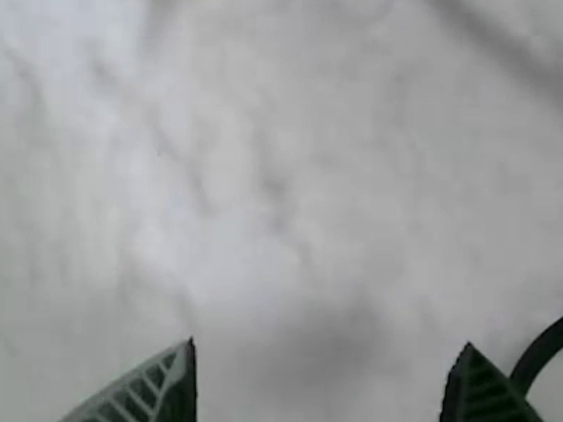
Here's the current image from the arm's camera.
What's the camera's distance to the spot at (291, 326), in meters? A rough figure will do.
0.14 m
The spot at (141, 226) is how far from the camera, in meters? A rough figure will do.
0.14 m
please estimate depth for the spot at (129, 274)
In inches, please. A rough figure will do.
6 in
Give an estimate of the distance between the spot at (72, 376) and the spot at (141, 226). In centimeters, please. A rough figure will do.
4 cm
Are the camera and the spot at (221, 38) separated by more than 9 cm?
yep
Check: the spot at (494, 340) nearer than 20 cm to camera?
yep
